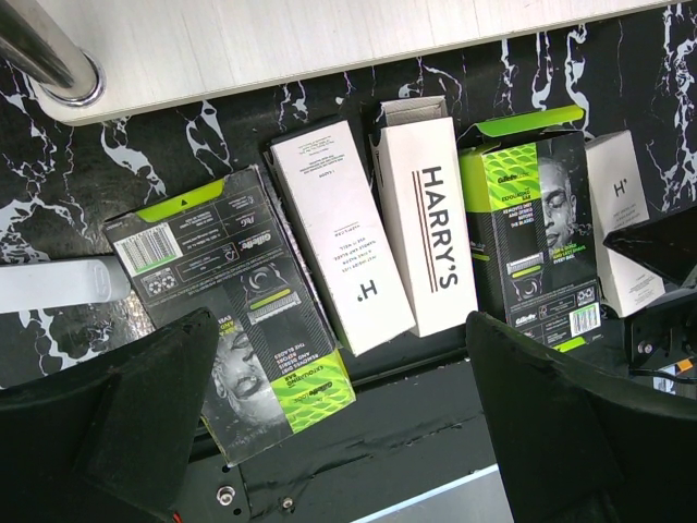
Estimate depth: the point at 58,325. Measure in centimeters. Answer: 29.0
I'm wondering how far the point at 471,158 is from the point at 640,82. Measure in centimeters. Answer: 23.7
Could you estimate how far the point at 583,218 is from the camera (centimeters)? Answer: 34.6
Say which is more distant from the camera: the point at 375,477 or the point at 471,158. Answer: point at 375,477
